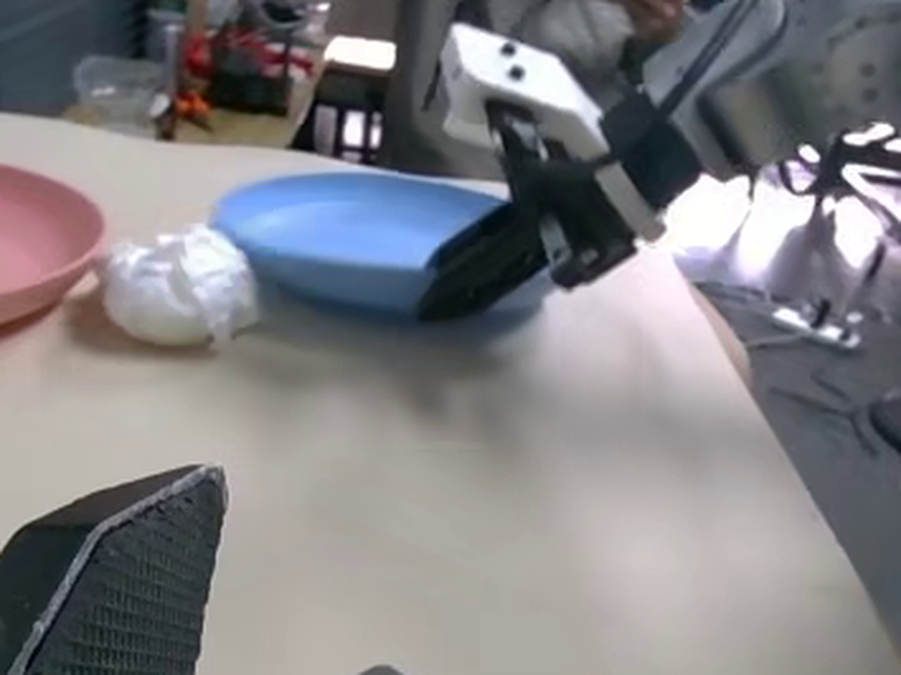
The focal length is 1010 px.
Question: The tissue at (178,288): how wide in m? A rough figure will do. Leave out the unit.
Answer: 0.06

